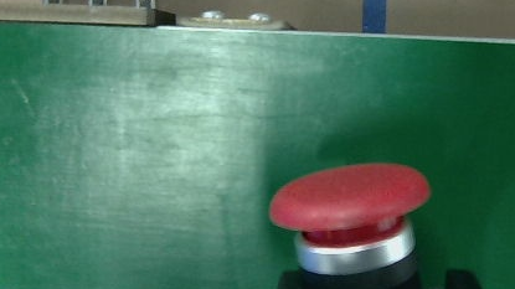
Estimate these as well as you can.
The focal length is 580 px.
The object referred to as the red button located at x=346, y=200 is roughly 42 mm long.
